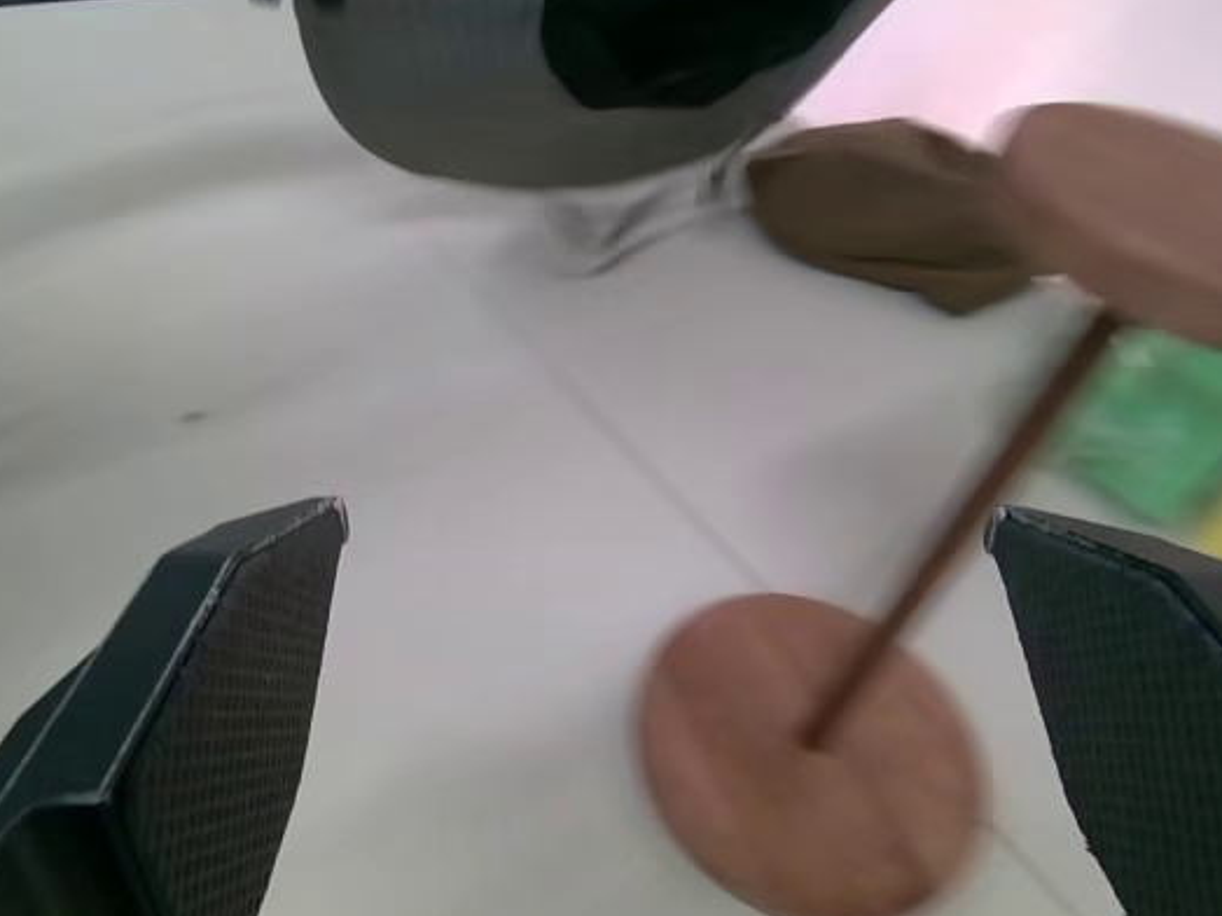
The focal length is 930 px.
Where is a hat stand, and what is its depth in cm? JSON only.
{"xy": [811, 765], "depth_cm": 33.4}
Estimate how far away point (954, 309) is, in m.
0.58
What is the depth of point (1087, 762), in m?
0.08
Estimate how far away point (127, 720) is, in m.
0.06
